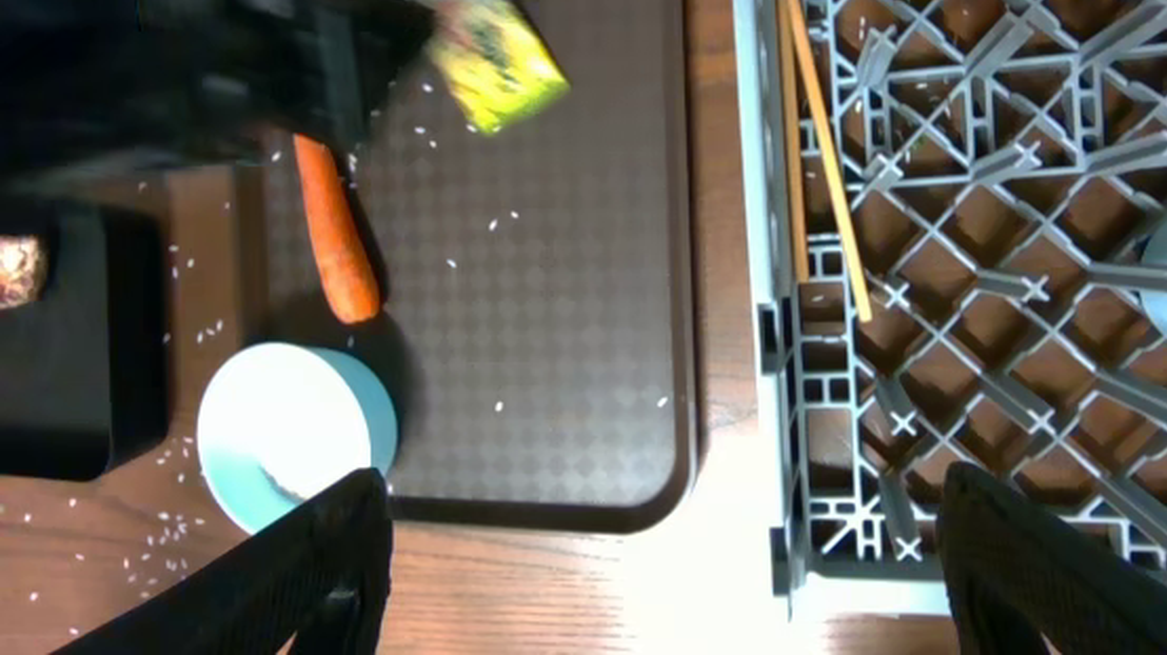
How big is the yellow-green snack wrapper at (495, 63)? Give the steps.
Physical size ~ 7.4 cm
Edges: (458, 0), (525, 115)
Size in pixels = sqrt((525 - 458)**2 + (115 - 0)**2) = 133 px
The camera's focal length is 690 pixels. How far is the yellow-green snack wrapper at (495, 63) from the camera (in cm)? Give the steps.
Depth = focal length * physical size / size in pixels = 690 * 7.4 / 133 = 38.4 cm
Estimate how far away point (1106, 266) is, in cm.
32.0
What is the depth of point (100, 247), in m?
0.476
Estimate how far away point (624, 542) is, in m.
0.403
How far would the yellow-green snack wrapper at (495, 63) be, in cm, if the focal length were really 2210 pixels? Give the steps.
Depth = focal length * physical size / size in pixels = 2210 * 7.4 / 133 = 123.0 cm
